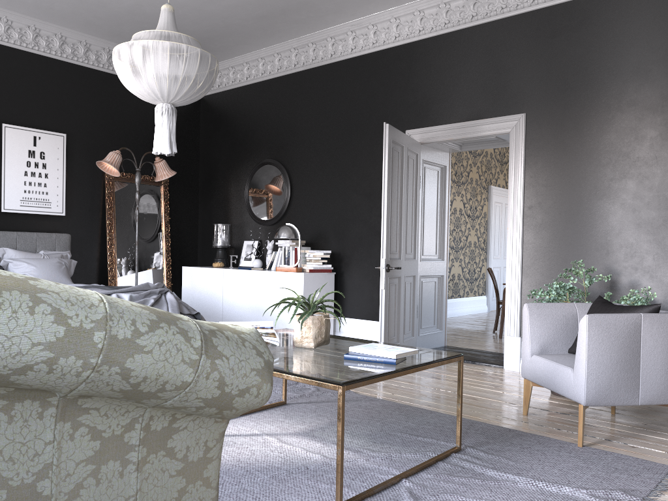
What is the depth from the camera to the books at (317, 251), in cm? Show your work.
Edge pixels: (303, 251), (331, 252)
True size across the line of sight ≈ 34.0 cm
Size in the image = √((331 − 303)² + (252 − 251)²) = 28 px
Focal length ≈ 580 px
Distance from the camera = focal length × true size / size in the image = 580 × 34.0 / 28 = 704.3 cm
